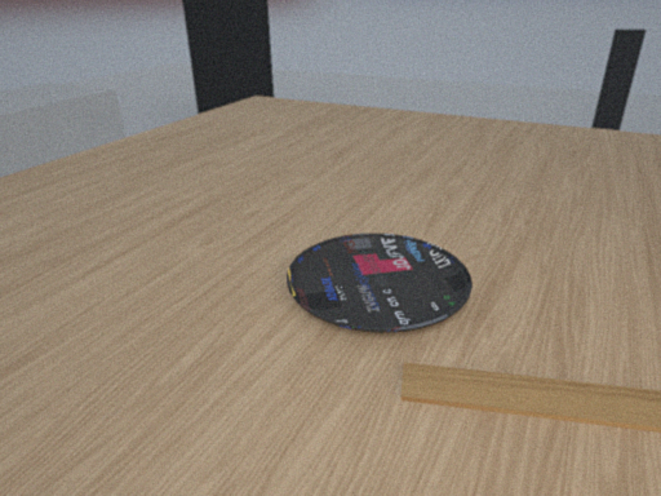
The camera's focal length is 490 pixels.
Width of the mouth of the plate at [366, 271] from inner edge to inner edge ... 6 inches
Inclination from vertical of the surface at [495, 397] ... 90°
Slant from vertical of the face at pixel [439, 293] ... 90°
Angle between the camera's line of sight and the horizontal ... 28°
